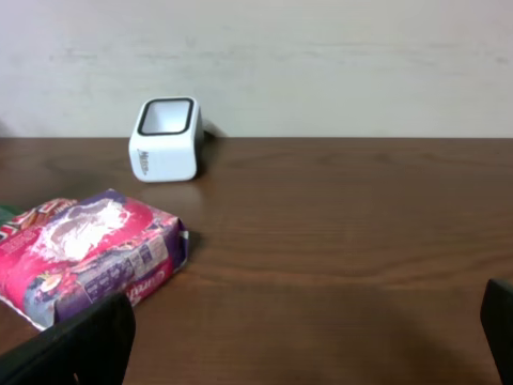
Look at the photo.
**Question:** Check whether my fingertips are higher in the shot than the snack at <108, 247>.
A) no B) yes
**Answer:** A) no

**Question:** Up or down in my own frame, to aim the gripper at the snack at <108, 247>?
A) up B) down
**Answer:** B) down

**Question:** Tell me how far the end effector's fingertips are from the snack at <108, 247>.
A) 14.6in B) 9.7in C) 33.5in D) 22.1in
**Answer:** B) 9.7in

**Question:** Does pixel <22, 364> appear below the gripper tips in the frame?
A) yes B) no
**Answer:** A) yes

